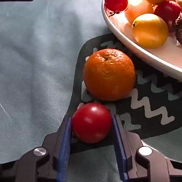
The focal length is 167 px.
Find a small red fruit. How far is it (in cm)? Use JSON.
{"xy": [92, 123], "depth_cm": 11.3}
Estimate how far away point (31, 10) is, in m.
0.274
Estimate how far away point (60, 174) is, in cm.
6.8
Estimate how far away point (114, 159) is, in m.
0.117
